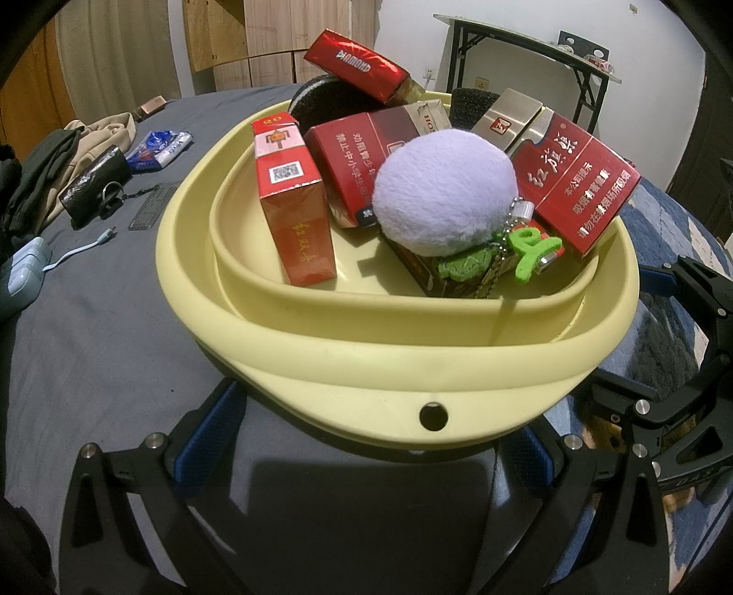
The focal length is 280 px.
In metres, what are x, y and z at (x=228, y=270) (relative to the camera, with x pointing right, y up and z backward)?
(-0.045, 0.012, -0.088)

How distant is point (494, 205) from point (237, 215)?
0.112m

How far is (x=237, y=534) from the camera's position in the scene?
0.068m

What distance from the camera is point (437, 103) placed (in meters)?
0.119

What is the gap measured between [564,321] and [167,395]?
0.155 m

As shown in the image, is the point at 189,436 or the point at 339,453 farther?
the point at 339,453

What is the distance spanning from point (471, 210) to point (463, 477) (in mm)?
91

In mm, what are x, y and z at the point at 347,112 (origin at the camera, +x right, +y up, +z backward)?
(-7, 97, -117)

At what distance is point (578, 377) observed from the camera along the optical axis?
58 millimetres

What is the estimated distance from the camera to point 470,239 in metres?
0.083

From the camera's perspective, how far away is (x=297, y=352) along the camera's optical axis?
0.205 ft

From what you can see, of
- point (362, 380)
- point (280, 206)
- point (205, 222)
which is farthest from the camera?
point (205, 222)

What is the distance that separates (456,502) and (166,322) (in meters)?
0.143

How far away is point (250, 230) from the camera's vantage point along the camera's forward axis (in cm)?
12.6

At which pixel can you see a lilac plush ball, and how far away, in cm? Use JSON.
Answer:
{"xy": [442, 192], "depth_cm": 8.1}

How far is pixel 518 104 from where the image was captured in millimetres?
93

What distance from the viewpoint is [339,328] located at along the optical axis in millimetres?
81

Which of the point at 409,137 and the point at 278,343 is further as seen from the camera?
the point at 409,137
